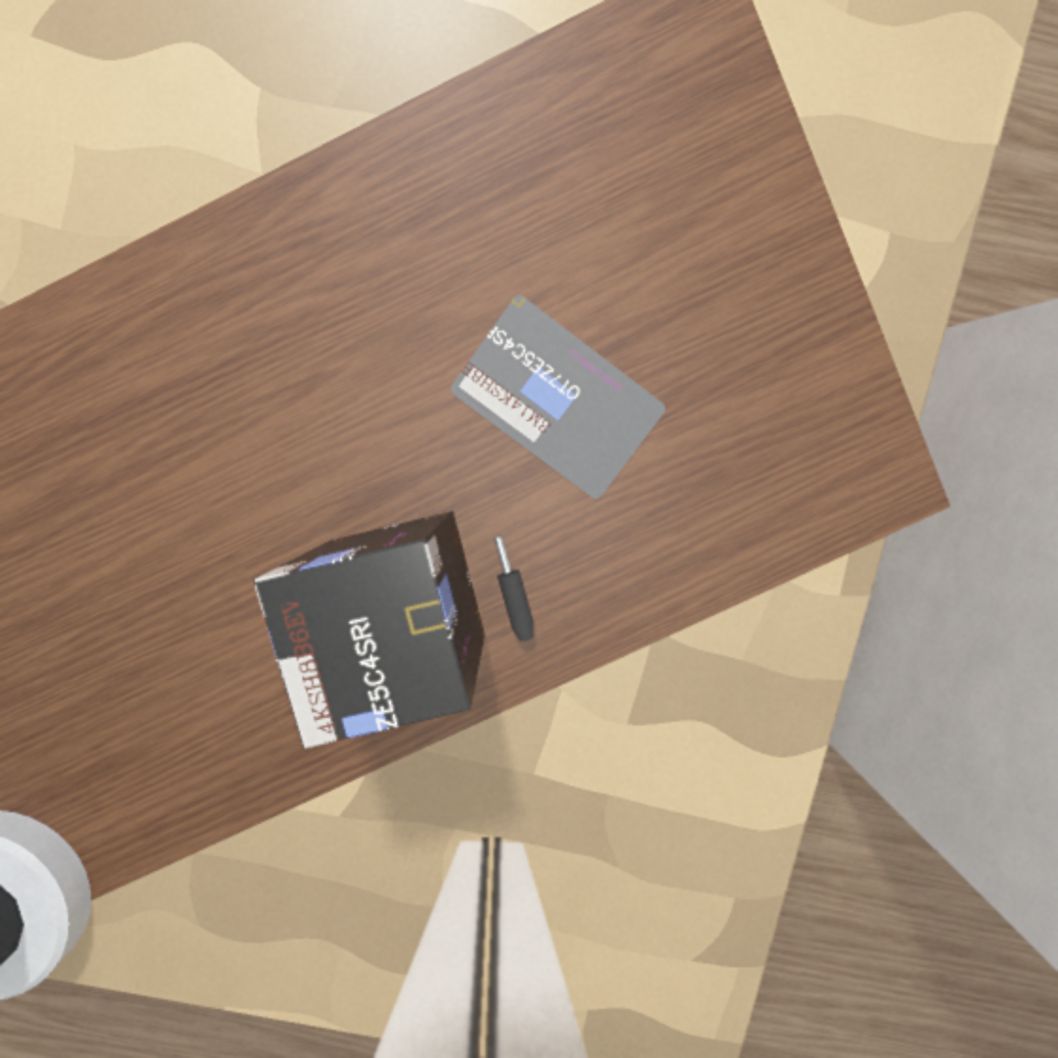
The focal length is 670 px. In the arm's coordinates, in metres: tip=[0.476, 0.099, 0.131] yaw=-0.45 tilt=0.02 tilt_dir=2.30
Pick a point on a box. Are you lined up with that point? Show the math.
Box: at (375, 630)
Going straight down, the gripper lands at: (512, 584)
Offset right in the image ≈ -0.045 m
Offset up in the image ≈ -0.001 m
Image right, in the arm's axes = (cos(yaw), sin(yaw)) = (cos(-0.45), sin(-0.45)) = (0.900, -0.435)
Image up, in the arm's axes = (-sin(yaw), cos(yaw)) = (0.435, 0.900)
Move = offset right * image right + offset up * image up = -0.045 * (0.900, -0.435) + (-0.001) * (0.435, 0.900) = (-0.041, 0.019) m
Target = tip + move = (0.476, 0.099) + (-0.041, 0.019) = (0.435, 0.118) m
Length of the move = sqrt((-0.041)^2 + 0.019^2) = 0.045 m
Lined up (within 0.02 m)? 0.045 >= 0.02, so no
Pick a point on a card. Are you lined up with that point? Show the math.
Card: at (558, 397)
Going straight down, the gripper lands at: (512, 584)
Offset right in the image ≈ 0.017 m
Offset up in the image ≈ 0.086 m
Image right, in the arm's axes = (cos(yaw), sin(yaw)) = (cos(-0.45), sin(-0.45)) = (0.900, -0.435)
Image up, in the arm's axes = (-sin(yaw), cos(yaw)) = (0.435, 0.900)
Move = offset right * image right + offset up * image up = 0.017 * (0.900, -0.435) + 0.086 * (0.435, 0.900) = (0.053, 0.070) m
Target = tip + move = (0.476, 0.099) + (0.053, 0.070) = (0.529, 0.169) m
Length of the move = sqrt(0.053^2 + 0.070^2) = 0.088 m
Lined up (within 0.02 m)? 0.088 >= 0.02, so no
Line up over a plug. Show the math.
Plug: at (514, 596)
Going straight down, the gripper lands at: (512, 584)
Offset right in the image ≈ 0.002 m
Offset up in the image ≈ -0.005 m
Image right, in the arm's axes = (cos(yaw), sin(yaw)) = (cos(-0.45), sin(-0.45)) = (0.900, -0.435)
Image up, in the arm's axes = (-sin(yaw), cos(yaw)) = (0.435, 0.900)
Move = offset right * image right + offset up * image up = 0.002 * (0.900, -0.435) + (-0.005) * (0.435, 0.900) = (0.000, -0.005) m
Target = tip + move = (0.476, 0.099) + (0.000, -0.005) = (0.476, 0.094) m
Length of the move = sqrt(0.000^2 + (-0.005)^2) = 0.005 m
Lined up already (within 0.02 m)? 0.005 < 0.02, so yes
